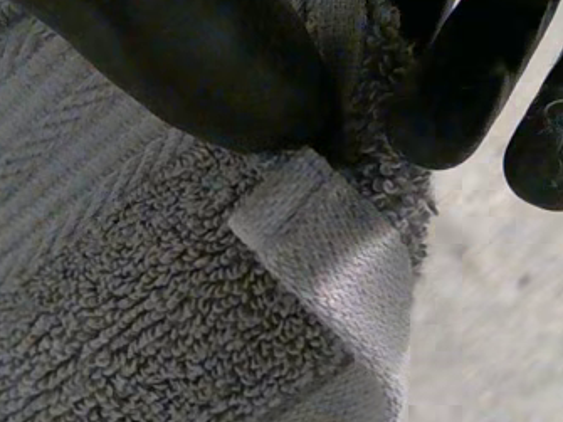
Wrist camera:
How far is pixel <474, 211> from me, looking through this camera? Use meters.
0.582

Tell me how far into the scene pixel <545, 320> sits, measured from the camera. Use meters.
0.565

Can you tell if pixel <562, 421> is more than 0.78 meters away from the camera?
no

